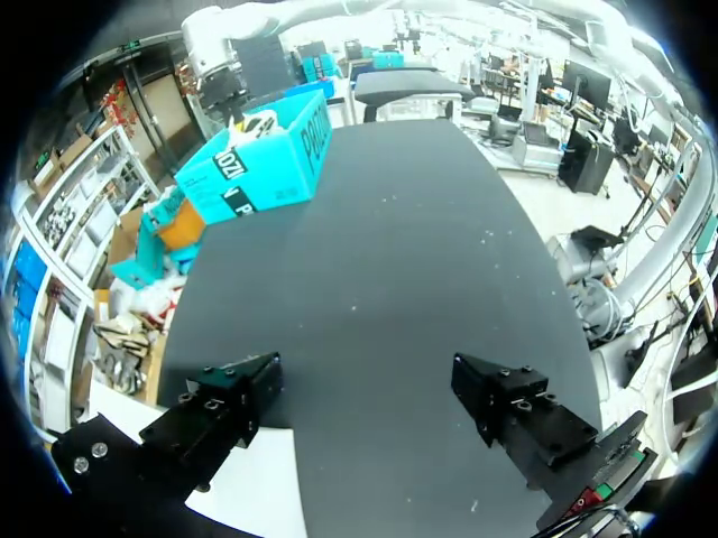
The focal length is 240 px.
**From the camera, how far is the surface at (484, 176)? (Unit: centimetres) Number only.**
43.3

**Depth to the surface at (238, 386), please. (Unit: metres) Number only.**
0.069

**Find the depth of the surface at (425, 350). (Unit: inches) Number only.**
10.2

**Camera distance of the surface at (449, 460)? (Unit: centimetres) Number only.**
18.3

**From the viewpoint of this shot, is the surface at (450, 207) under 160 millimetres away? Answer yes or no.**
No.

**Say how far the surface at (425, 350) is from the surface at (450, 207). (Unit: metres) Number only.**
0.253

